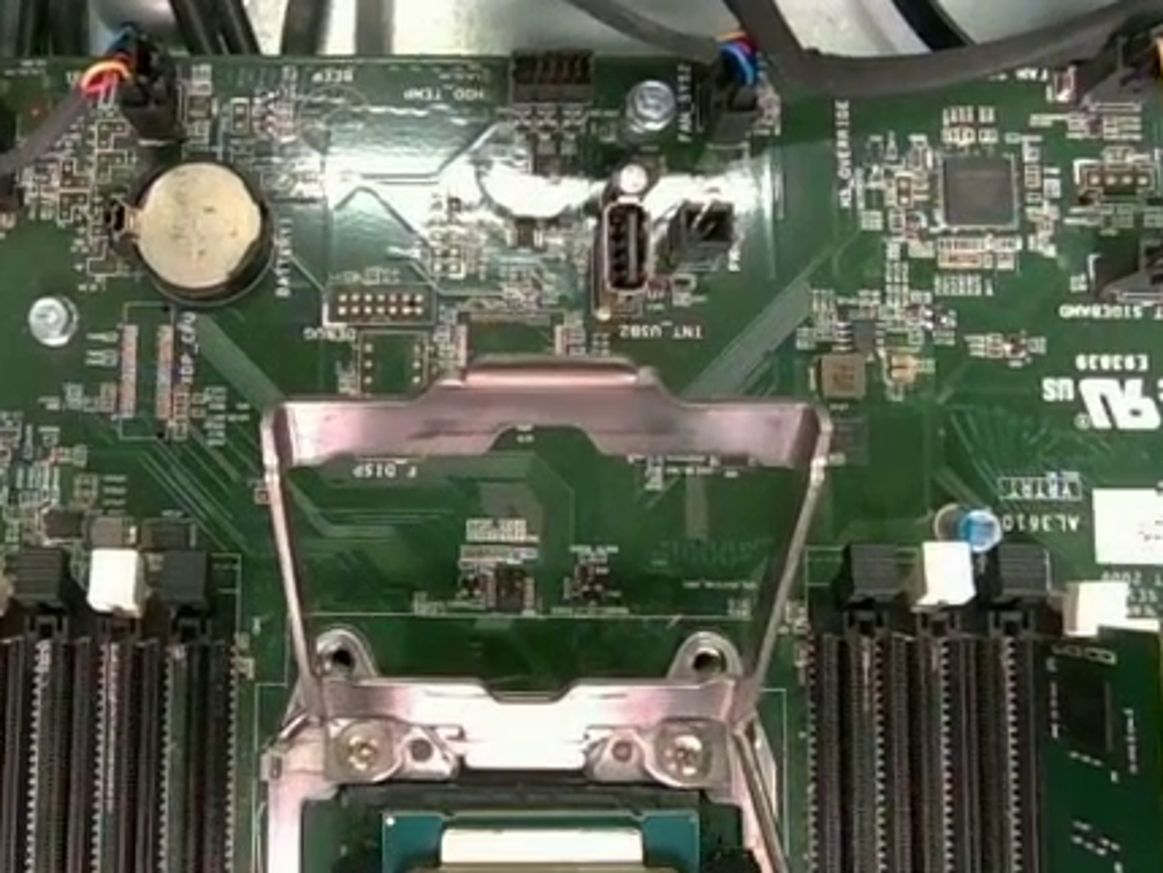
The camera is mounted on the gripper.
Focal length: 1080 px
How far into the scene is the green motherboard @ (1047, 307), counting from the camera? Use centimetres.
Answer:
approximately 16.7 cm
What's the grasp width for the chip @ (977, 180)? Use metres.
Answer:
approximately 0.012 m
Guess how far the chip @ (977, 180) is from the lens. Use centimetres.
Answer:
approximately 16.9 cm
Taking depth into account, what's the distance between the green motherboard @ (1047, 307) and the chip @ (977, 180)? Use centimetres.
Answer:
approximately 2.3 cm
